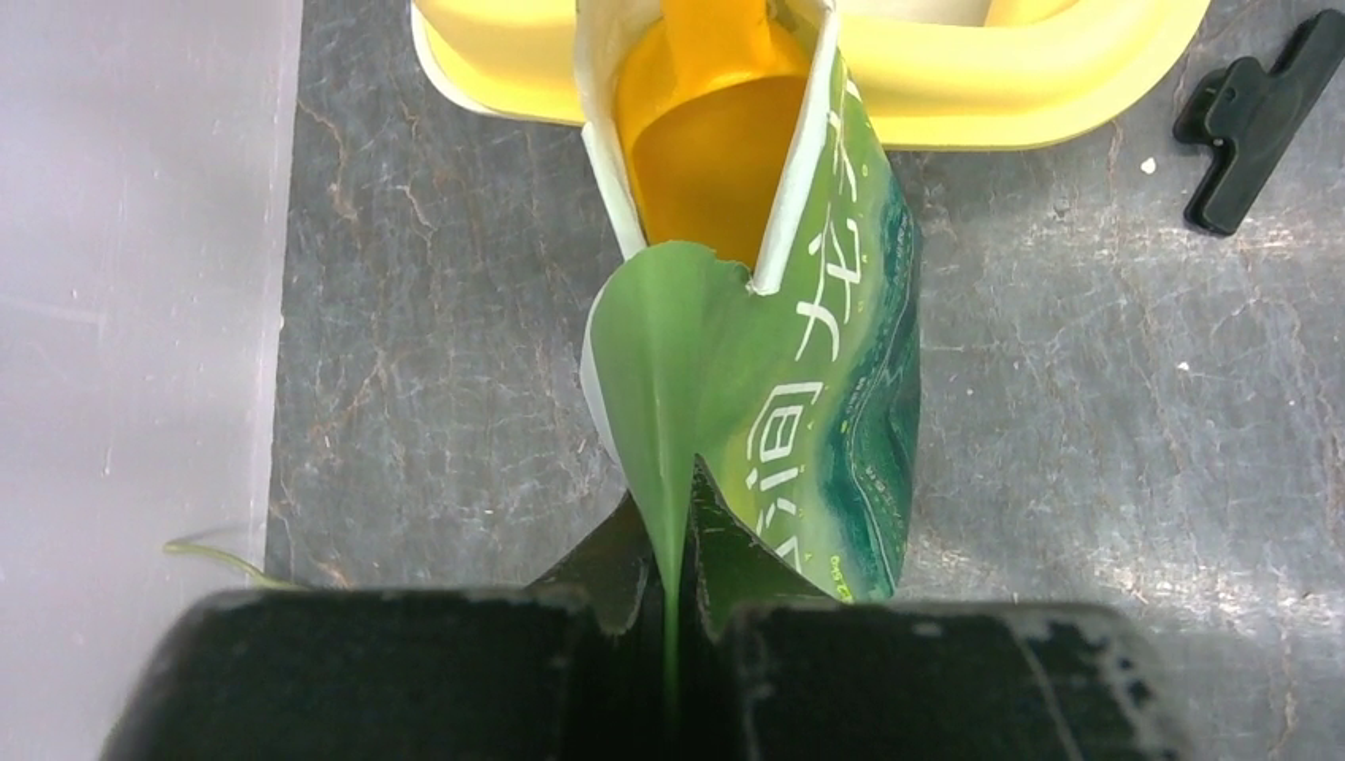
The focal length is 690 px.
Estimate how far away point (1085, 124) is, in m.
0.268
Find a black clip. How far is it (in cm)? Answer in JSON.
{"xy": [1249, 107], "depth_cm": 30.7}
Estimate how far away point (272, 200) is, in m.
0.509
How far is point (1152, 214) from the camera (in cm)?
33.0
